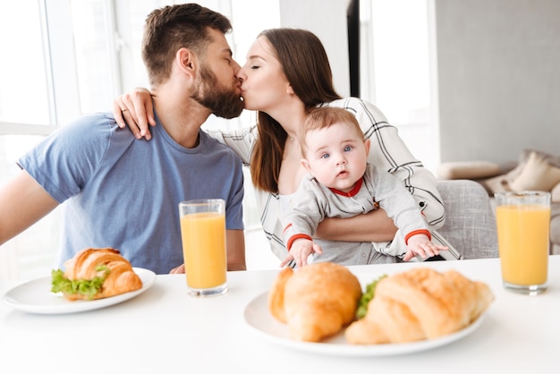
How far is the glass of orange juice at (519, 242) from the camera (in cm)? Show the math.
Edge pixels: (524, 191), (524, 293)
Real size ≈ 17.8 cm
Apparent size = 293 - 191 = 102 px
Focal length ≈ 510 px
Depth = focal length * real size / apparent size = 510 * 17.8 / 102 = 89.0 cm
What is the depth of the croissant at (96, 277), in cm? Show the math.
Edge pixels: (51, 289), (138, 276)
Real size ≈ 16.6 cm
Apparent size = sqrt((138 - 51)^2 + (289 - 276)^2) = 88 px
Depth = focal length * real size / apparent size = 510 * 16.6 / 88 = 96.2 cm
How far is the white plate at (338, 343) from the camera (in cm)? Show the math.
Edge pixels: (243, 312), (469, 334)
Real size ≈ 28.3 cm
Apparent size = sqrt((469 - 243)^2 + (334 - 312)^2) = 227 px
Depth = focal length * real size / apparent size = 510 * 28.3 / 227 = 63.6 cm
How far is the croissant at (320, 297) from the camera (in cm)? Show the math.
Edge pixels: (268, 297), (360, 297)
Real size ≈ 12.5 cm
Apparent size = 360 - 268 = 92 px
Depth = focal length * real size / apparent size = 510 * 12.5 / 92 = 69.3 cm
